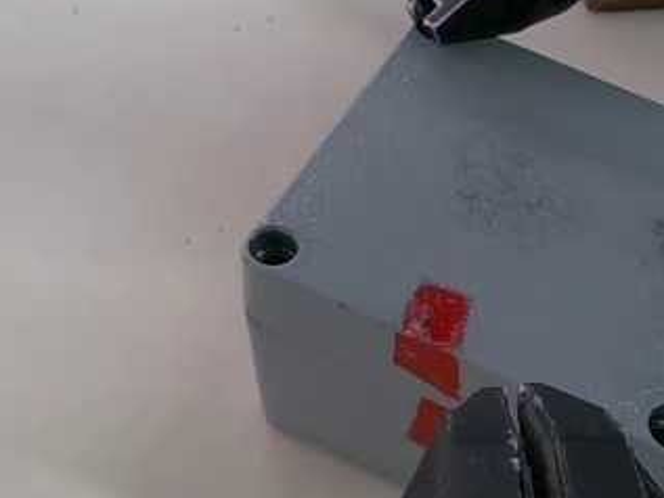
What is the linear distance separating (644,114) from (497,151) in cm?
3.2

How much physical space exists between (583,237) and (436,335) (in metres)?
0.033

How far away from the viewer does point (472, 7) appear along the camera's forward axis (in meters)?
0.157

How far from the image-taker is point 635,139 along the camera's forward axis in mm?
151

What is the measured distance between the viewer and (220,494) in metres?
0.160

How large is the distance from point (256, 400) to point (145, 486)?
27 mm

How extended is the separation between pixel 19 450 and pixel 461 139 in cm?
10.4

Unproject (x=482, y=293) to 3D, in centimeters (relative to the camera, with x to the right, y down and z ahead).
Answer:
(2.4, 0.7, 12.8)

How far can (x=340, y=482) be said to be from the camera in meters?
0.162

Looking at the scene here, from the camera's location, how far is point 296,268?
0.129m

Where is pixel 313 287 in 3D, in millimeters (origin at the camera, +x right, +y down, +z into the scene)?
(-3, 6, 127)

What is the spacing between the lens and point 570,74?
0.526 ft

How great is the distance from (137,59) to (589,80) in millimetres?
130

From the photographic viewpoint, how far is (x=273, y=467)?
16.3cm

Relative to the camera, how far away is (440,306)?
12.6 cm

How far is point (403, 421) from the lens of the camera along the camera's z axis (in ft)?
0.463

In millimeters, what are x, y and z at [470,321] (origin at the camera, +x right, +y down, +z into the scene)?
(21, 11, 125)
